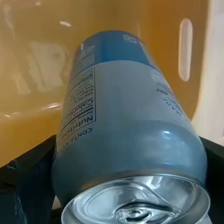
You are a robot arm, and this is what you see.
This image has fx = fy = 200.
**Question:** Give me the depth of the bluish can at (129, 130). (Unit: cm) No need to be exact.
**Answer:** 7 cm

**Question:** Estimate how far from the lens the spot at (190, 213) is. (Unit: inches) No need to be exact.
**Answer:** 3 in

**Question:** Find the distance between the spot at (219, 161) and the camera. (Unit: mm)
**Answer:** 77 mm

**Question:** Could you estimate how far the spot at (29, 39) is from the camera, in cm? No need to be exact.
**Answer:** 18 cm

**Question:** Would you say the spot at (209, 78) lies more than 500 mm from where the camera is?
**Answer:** nope

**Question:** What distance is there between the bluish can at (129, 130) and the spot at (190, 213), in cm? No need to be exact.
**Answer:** 5 cm

